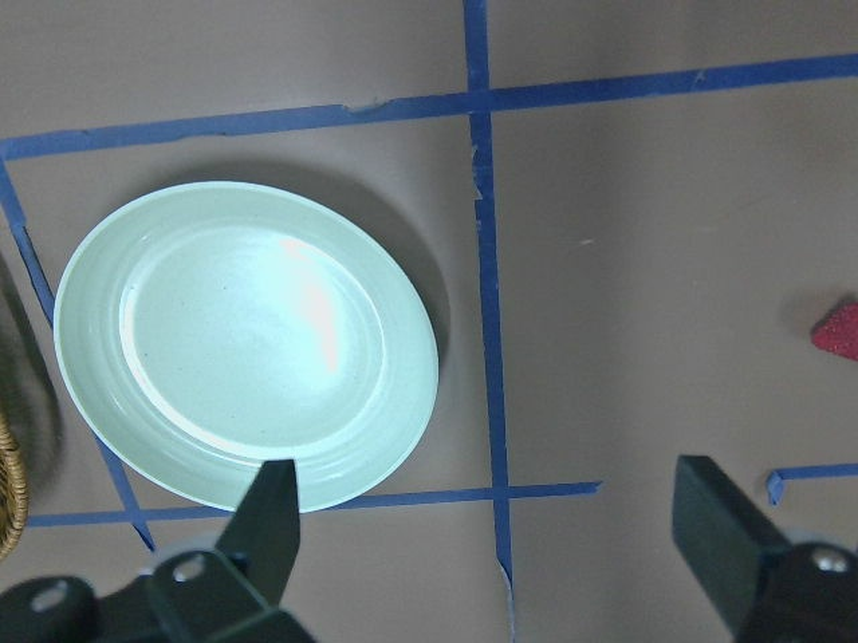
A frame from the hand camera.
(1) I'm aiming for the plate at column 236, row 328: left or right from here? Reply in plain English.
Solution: Left, no doubt.
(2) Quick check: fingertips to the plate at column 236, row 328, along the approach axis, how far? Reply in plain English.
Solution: 17.6 cm more.
